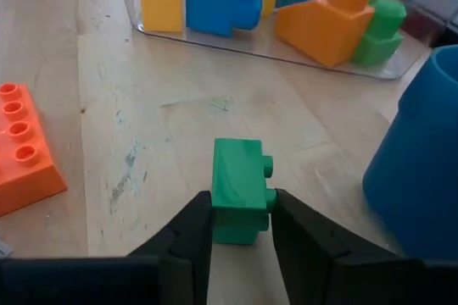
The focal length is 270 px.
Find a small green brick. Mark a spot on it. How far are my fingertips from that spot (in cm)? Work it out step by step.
Where the fingertips would meet: at (240, 200), depth ≈ 10.9 cm
Small green brick: at (238, 188), depth ≈ 10.1 cm
Forward = object depth - fingertip depth = 10.1 - 10.9 = -0.8 cm
Right of the fingertips ≈ -0.1 cm
Down from the fingertips ≈ -0.6 cm
Distance = √(forward² + right² + down²) = √((-0.8)² + (-0.1)² + (-0.6)²) = 1.0 cm
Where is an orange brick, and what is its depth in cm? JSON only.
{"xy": [2, 145], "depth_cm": 12.0}
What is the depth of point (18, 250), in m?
0.111
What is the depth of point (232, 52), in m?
0.223
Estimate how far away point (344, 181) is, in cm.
14.8
